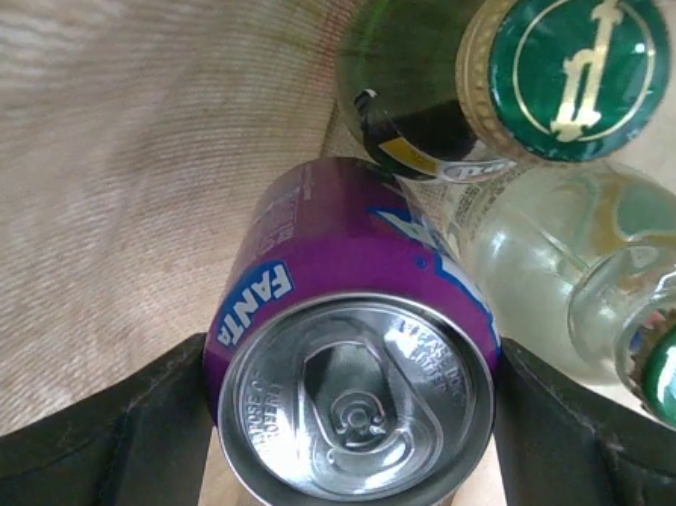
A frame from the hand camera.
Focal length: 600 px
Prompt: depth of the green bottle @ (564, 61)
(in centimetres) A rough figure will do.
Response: 7 cm

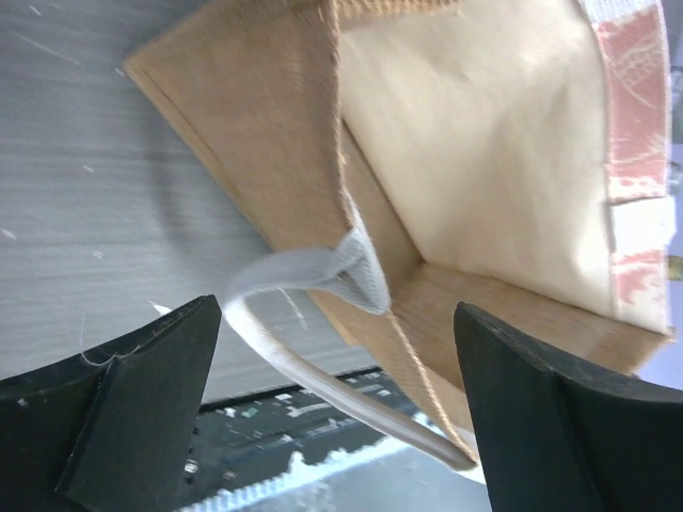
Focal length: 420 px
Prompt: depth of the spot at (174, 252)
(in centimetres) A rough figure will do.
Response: 35 cm

